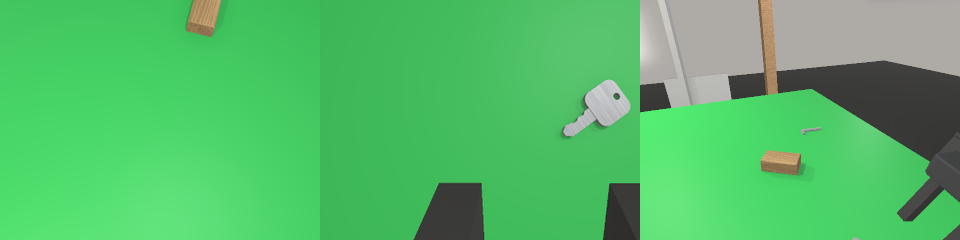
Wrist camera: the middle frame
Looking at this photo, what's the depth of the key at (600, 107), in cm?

Roughly 16.5 cm

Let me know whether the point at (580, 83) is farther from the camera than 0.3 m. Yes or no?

No

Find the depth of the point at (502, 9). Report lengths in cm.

Roughly 17.6 cm

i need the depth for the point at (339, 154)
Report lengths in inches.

Roughly 6.4 in

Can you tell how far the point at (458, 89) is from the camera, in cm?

Roughly 16.8 cm

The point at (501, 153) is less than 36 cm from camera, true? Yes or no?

Yes

